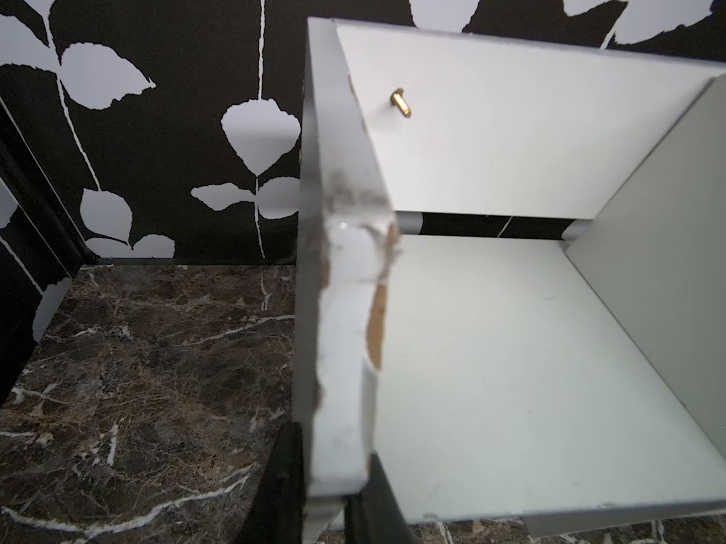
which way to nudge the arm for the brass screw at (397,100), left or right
Right
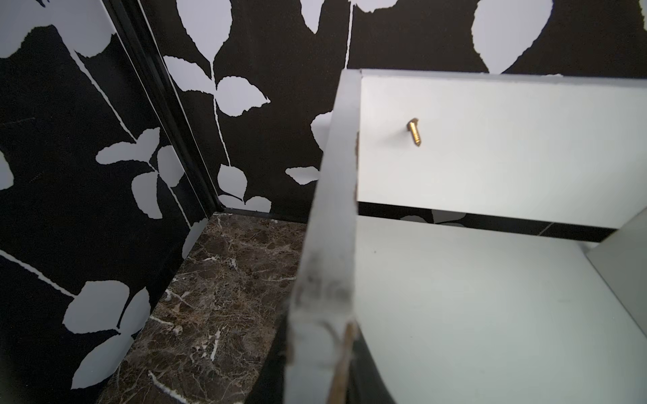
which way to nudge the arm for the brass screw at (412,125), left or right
Right
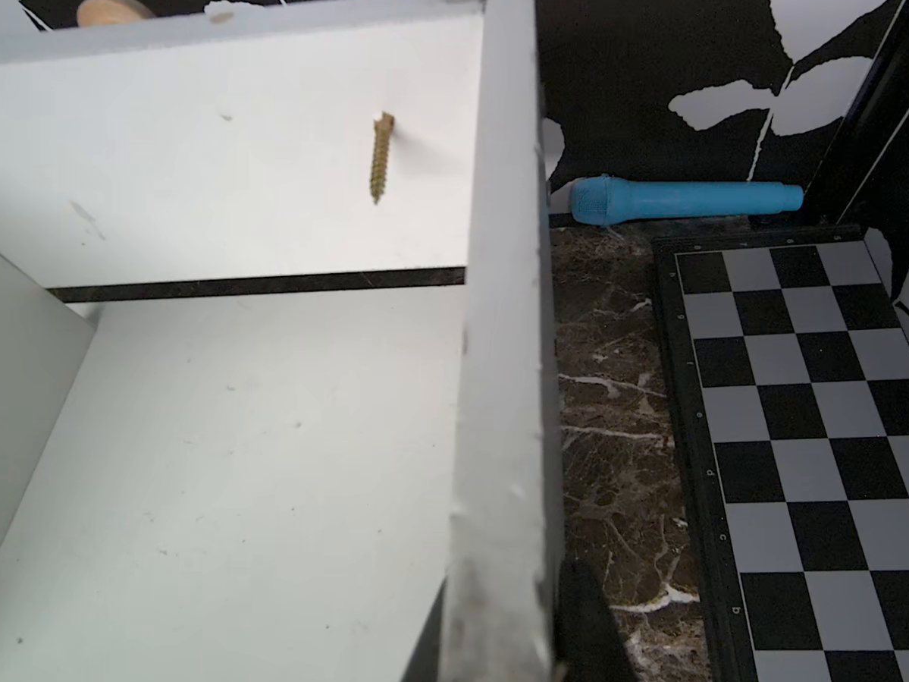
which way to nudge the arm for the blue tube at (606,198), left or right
Right
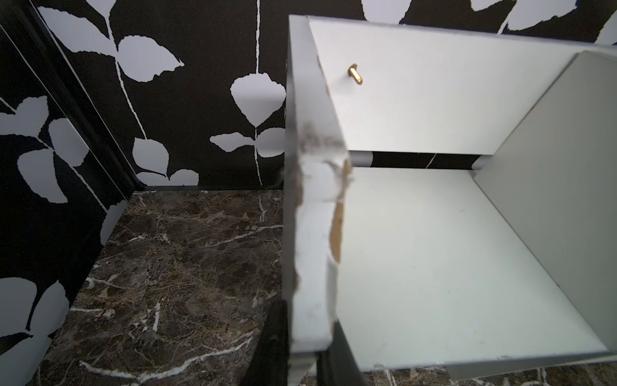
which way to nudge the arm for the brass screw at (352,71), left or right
Right
